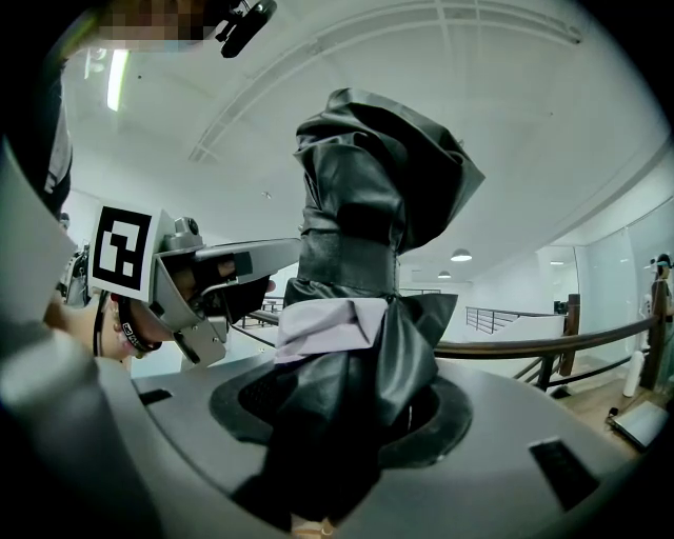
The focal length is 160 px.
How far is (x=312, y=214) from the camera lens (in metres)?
0.095

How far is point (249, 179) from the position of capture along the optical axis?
2.516 meters

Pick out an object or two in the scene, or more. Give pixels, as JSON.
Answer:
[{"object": "folded umbrella", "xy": [370, 211]}]

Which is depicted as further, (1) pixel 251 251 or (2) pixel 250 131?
(2) pixel 250 131

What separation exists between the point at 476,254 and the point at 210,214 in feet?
22.464

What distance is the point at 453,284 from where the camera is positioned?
5424mm

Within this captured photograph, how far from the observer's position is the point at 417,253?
16.823 feet

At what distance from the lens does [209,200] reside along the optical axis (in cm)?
246.5

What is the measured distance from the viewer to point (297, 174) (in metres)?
2.622

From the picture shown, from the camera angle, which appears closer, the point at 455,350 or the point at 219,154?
the point at 455,350

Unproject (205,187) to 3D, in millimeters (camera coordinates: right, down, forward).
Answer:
(-2487, -1532, 2272)

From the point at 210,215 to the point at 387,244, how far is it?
153.54 inches

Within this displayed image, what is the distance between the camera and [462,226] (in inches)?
124.13

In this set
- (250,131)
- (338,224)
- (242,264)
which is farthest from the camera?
(250,131)

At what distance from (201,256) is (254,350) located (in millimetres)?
1154

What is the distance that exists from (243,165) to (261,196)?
0.715 meters

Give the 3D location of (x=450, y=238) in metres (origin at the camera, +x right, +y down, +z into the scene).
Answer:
(3.011, -0.843, 3.754)

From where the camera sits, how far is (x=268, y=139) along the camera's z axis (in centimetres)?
187.4
